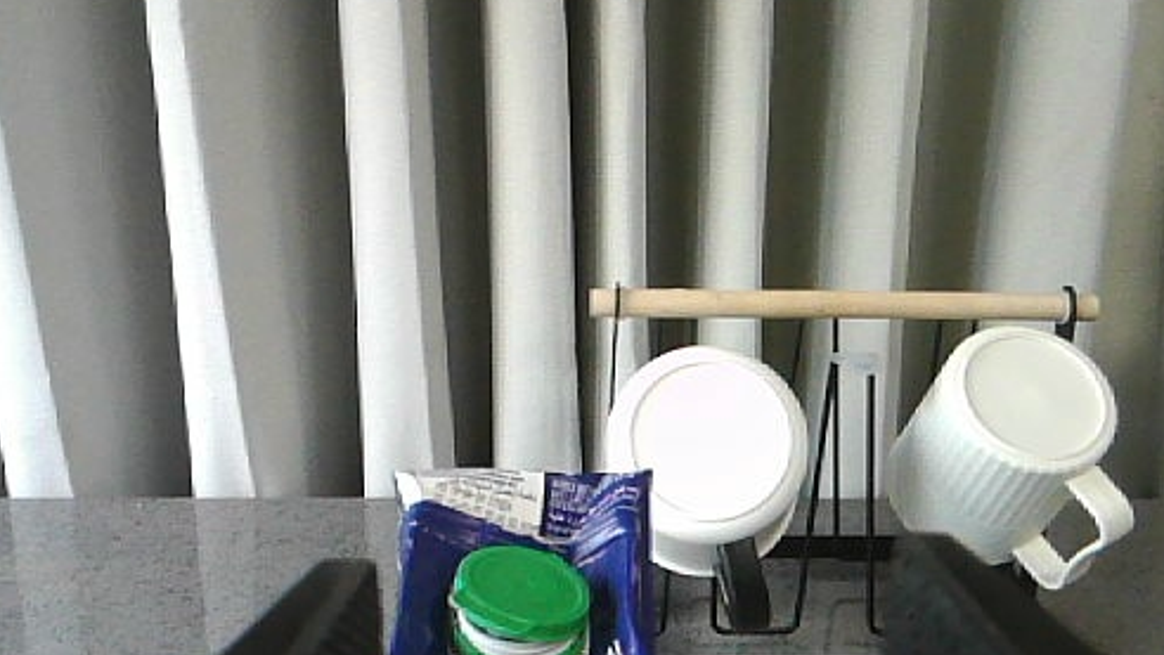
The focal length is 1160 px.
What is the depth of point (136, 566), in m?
0.64
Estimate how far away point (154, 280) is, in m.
0.73
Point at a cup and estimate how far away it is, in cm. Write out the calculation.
Location: (1009, 429)
Edge pixels: (919, 406), (1120, 491)
Size in pixels = √((1120 - 919)² + (491 - 406)²) = 218 px
Physical size ≈ 9.0 cm
Depth = focal length · physical size / size in pixels = 1160 · 9.0 / 218 = 47.9 cm
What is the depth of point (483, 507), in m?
0.28
